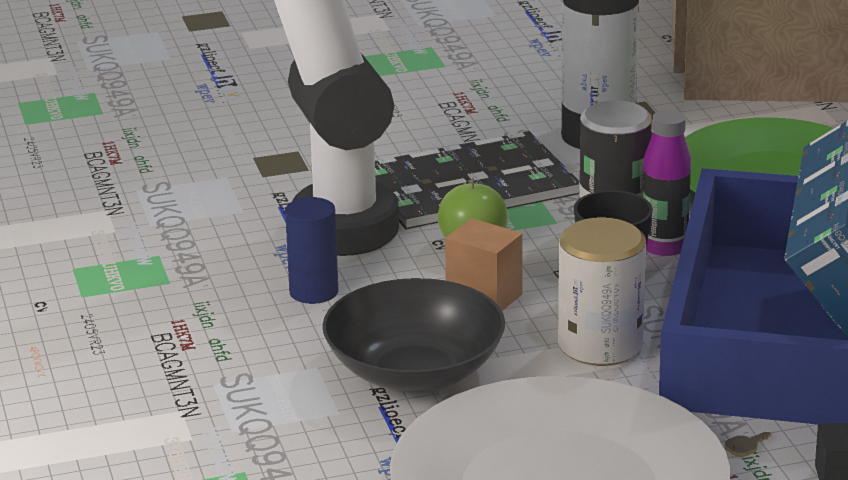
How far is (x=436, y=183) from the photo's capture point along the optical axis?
235.8cm

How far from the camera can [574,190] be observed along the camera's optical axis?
2356 millimetres

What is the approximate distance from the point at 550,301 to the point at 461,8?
67.2 cm

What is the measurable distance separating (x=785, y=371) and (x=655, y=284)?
25.0 cm

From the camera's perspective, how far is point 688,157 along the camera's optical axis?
2211mm

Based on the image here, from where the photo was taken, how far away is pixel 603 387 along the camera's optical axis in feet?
6.603

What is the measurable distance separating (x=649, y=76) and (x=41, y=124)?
65.0 cm

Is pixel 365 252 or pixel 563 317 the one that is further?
pixel 365 252

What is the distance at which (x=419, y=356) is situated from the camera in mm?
2091

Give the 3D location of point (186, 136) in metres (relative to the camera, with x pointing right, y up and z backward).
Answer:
(-0.245, 0.107, -2.486)

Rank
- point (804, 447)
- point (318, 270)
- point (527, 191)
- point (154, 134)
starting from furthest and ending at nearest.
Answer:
1. point (154, 134)
2. point (527, 191)
3. point (318, 270)
4. point (804, 447)

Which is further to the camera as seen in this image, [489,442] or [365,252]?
[365,252]

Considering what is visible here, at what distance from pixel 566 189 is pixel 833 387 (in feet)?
1.508

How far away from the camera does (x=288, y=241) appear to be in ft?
7.101

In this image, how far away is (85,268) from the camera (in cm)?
224.6

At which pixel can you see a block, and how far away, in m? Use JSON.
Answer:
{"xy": [486, 260], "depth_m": 2.137}

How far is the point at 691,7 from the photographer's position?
249.0 cm

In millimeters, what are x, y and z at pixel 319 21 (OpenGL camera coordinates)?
(-93, 195, -2154)

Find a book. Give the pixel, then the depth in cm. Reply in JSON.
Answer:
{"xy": [482, 160], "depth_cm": 240.0}
